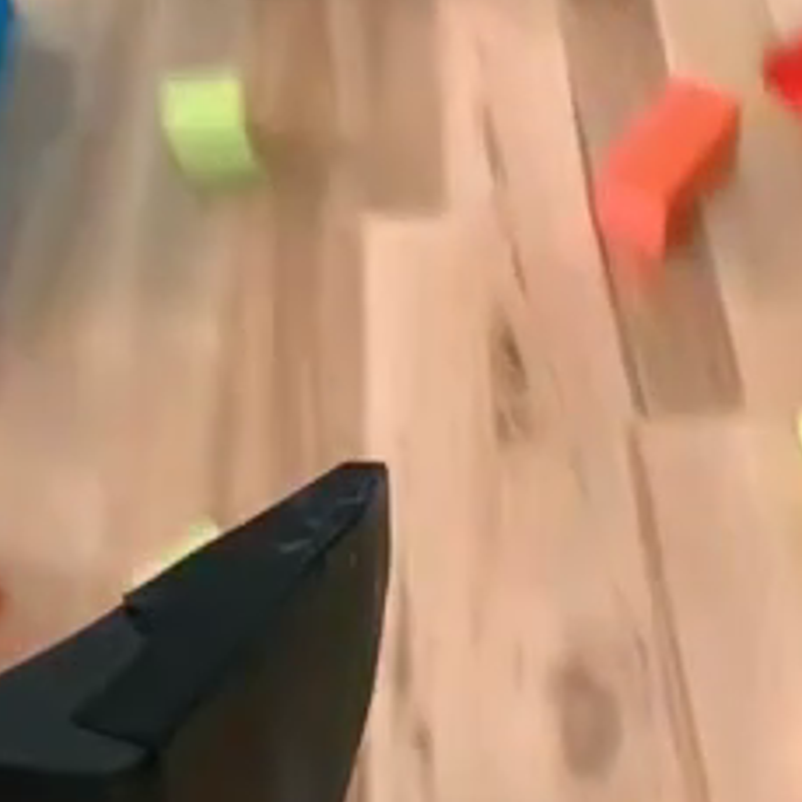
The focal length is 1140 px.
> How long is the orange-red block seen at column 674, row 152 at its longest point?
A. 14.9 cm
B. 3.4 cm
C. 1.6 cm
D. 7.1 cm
D.
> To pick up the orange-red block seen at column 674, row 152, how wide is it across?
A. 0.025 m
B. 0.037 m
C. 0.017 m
B.
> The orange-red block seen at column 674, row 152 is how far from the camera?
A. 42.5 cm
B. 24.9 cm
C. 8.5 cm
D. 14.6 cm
A.
